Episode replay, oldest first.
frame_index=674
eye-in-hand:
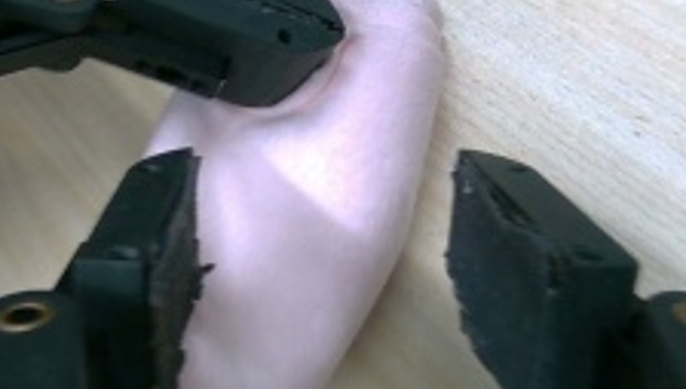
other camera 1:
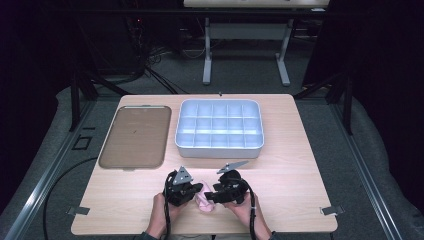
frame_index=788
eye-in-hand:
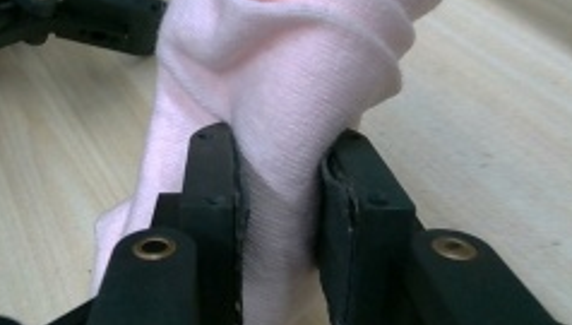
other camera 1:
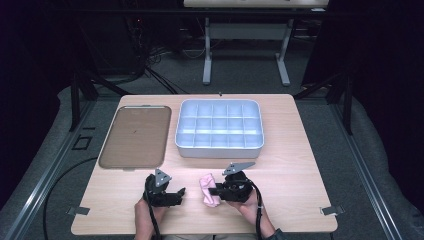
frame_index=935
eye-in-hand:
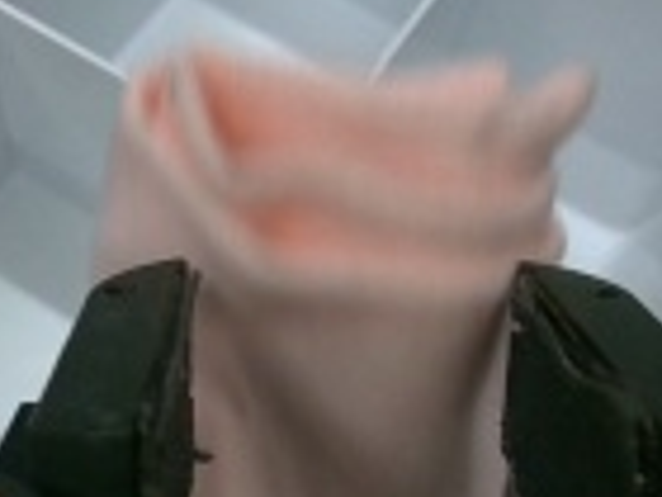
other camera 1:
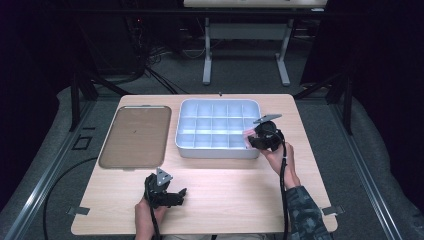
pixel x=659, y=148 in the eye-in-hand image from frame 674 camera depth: 137 millimeters
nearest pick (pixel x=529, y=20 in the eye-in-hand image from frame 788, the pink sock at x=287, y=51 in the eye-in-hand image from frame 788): the pink sock at x=287, y=51 in the eye-in-hand image from frame 788
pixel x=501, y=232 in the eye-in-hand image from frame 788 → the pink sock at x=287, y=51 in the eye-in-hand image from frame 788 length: 87 millimeters
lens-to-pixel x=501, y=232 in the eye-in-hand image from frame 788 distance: 142 millimeters
